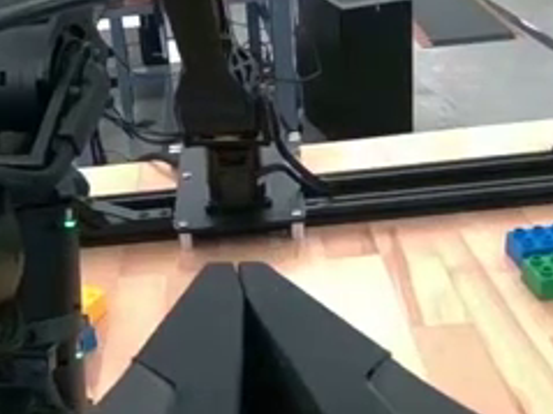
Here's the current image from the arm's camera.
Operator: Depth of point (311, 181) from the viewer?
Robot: 0.760 m
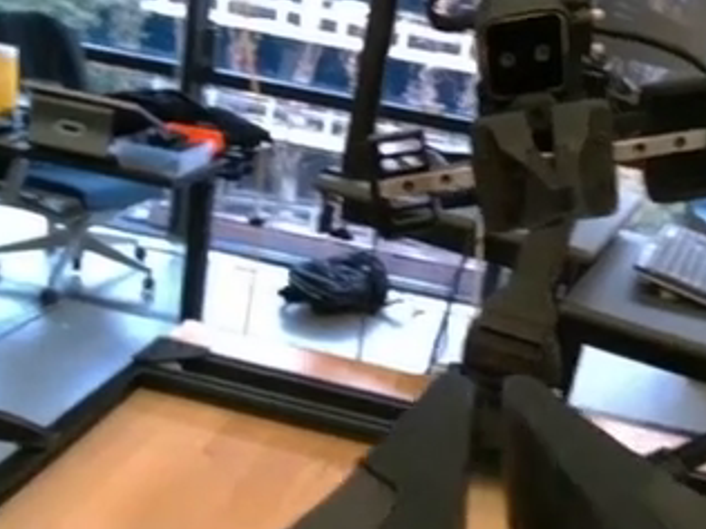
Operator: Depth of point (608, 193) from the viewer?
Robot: 0.369 m
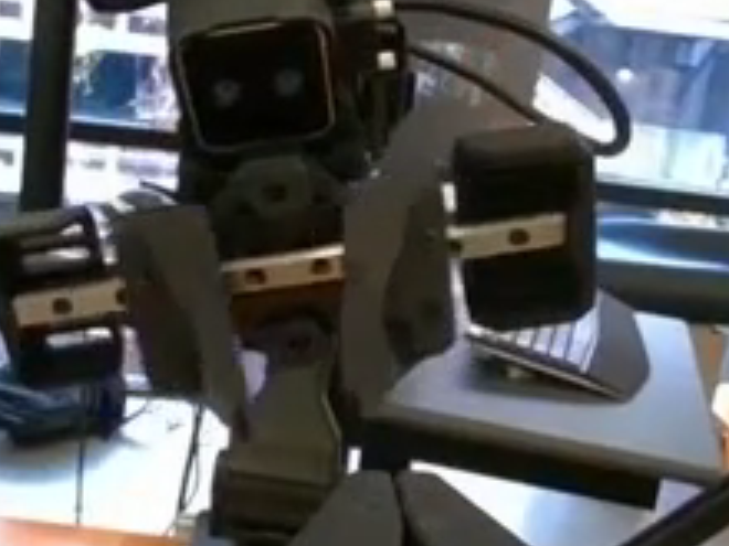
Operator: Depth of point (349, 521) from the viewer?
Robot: 0.090 m
